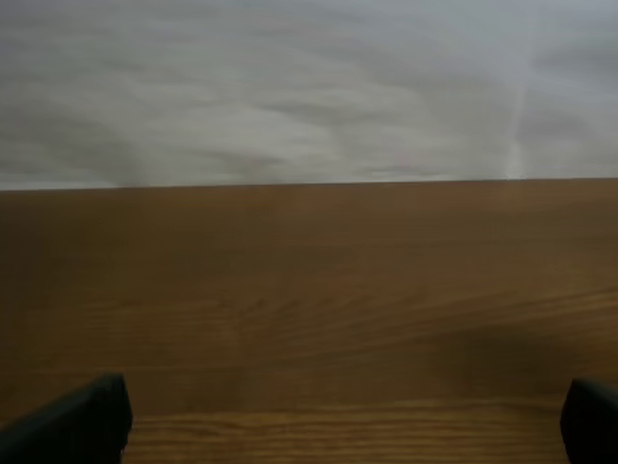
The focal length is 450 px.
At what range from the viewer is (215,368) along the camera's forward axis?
0.35m

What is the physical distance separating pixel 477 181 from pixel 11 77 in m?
0.63

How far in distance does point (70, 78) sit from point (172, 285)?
0.33 metres

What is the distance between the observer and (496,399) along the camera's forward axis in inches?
11.99

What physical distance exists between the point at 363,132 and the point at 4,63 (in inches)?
17.87

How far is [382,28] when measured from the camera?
549 millimetres

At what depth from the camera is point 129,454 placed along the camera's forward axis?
287 mm

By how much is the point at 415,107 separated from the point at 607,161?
0.30 metres

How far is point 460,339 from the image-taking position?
14.12 inches

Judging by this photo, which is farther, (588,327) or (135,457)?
(588,327)

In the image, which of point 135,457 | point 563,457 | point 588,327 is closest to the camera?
point 563,457

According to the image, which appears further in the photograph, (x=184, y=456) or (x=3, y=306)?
(x=3, y=306)

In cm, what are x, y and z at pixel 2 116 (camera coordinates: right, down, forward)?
(-39.7, -15.0, 61.1)

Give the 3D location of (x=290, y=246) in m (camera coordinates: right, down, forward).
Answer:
(-0.019, 0.016, 0.501)

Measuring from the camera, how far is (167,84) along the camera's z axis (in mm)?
588

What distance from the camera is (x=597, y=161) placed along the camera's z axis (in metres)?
0.62

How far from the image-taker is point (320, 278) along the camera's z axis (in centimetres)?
44.4

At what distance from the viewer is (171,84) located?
58.8 cm

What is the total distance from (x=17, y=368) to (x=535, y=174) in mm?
648

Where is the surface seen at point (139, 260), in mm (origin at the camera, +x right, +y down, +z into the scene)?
(-178, 30, 489)

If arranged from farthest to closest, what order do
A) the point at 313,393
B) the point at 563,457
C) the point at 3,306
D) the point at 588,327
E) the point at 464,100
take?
the point at 464,100
the point at 3,306
the point at 588,327
the point at 313,393
the point at 563,457

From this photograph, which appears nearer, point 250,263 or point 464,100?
point 250,263

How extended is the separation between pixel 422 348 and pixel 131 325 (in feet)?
0.81
